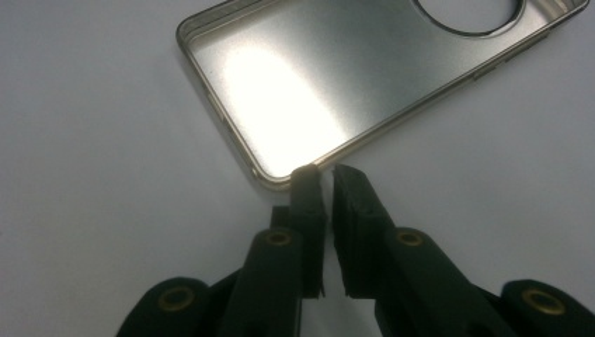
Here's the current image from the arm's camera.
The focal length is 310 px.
What's the z-distance of the grey phone case located at (365, 77) from the camera? In centimetres, please. Round it. Answer in a sentence.
Answer: The depth is 13 centimetres.
From where this photo was taken, how far away is pixel (226, 215)? In centimetres, please. Round it. Tell me briefly.
Answer: About 11 centimetres.
Looking at this photo, what's the depth of pixel (292, 55)? In centimetres, please. Round it. Answer in a sentence.
Answer: The depth is 13 centimetres.
How far would I have to move to get from pixel (486, 245) to the grey phone case located at (365, 77) in a straight line? In centimetres, please. Round it. Tell me briefly.
Answer: Approximately 8 centimetres.
Report the depth value at pixel (366, 246). In centimetres, please. Round it. Answer in a sentence.
Answer: I'd estimate 7 centimetres.
What depth would a depth sensor at the camera report for pixel (517, 211)? In centimetres, please. Round it. Answer in a sentence.
Answer: That's 12 centimetres.
please estimate depth for pixel (385, 86)
In centimetres, please. Round it. Answer in a sentence.
Answer: It's about 13 centimetres away.
Distance between pixel (226, 215) and pixel (385, 86) please
In centimetres, please. Round it. Answer in a sentence.
Answer: It's about 8 centimetres.
